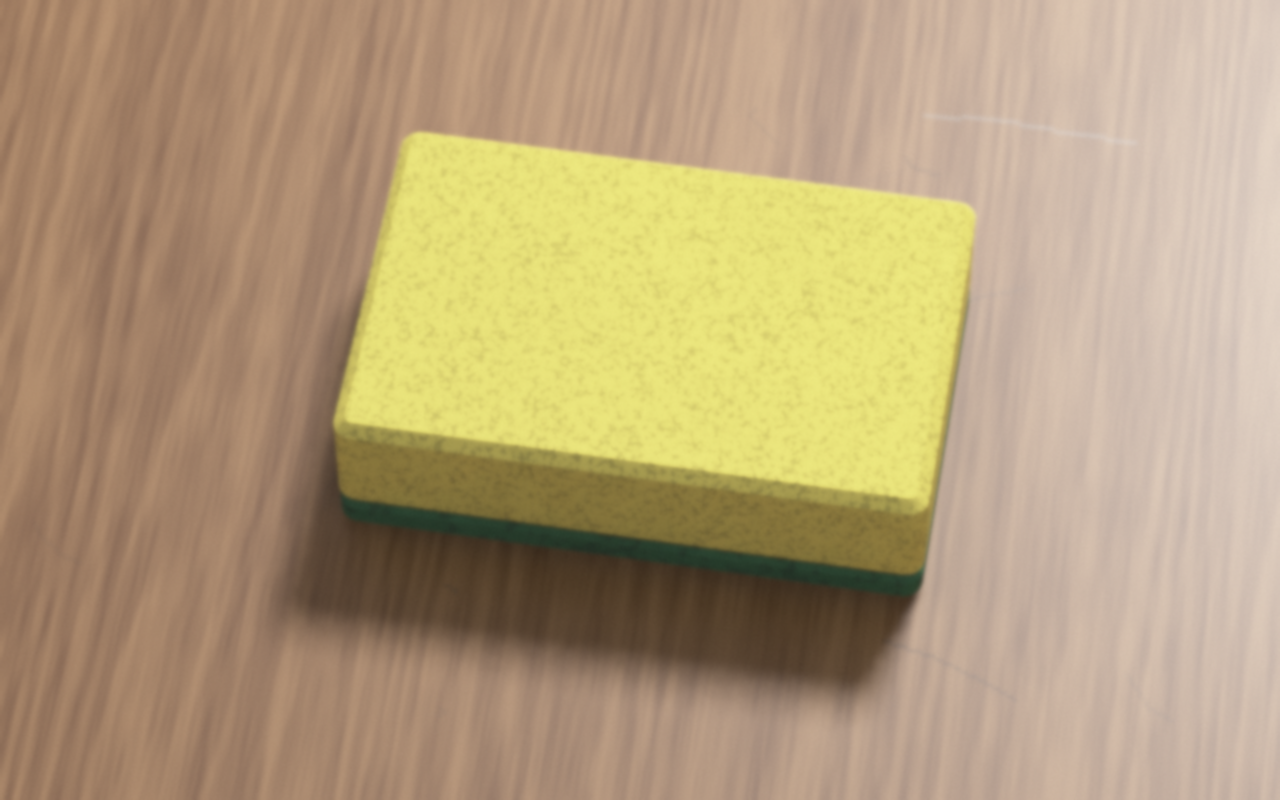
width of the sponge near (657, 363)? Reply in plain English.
The sponge near (657, 363) has a width of 70 mm.
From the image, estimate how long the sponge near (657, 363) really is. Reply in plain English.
Measured along its longest side, the sponge near (657, 363) is about 103 mm.
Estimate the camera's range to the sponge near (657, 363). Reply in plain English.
As far as I can tell, the sponge near (657, 363) is 910 mm from the camera.
